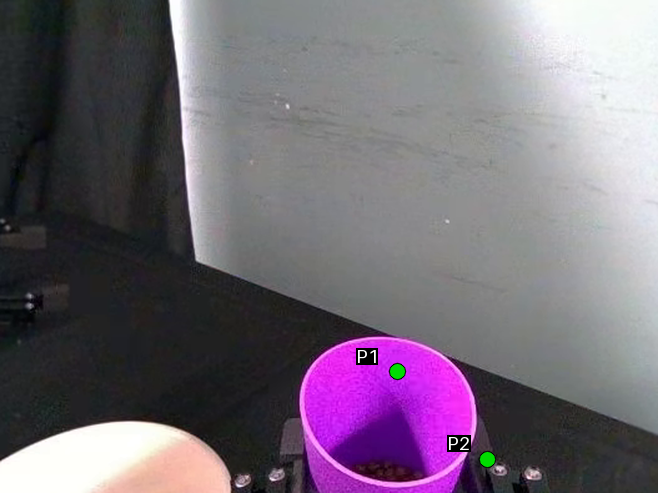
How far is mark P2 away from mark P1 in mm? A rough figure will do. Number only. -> 38
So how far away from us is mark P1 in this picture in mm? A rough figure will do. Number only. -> 161
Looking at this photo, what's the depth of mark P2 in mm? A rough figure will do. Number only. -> 141
